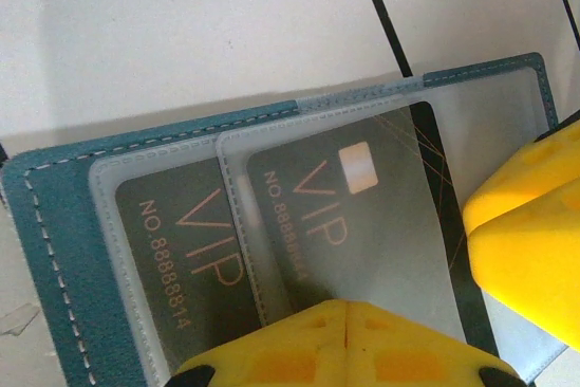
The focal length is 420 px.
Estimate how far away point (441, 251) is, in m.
0.119
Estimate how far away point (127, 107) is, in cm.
8.6
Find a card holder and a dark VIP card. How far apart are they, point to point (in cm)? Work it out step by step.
Card holder: at (78, 237), depth ≈ 7.7 cm
Dark VIP card: at (174, 210), depth ≈ 8.6 cm
Difference across the image ≈ 1.5 cm
Depth difference = 8.6 - 7.7 = 0.9 cm
Straight-line distance = sqrt(difference across the image^2 + depth difference^2) = sqrt(1.5^2 + 0.9^2) = 1.7 cm
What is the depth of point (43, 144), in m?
0.078
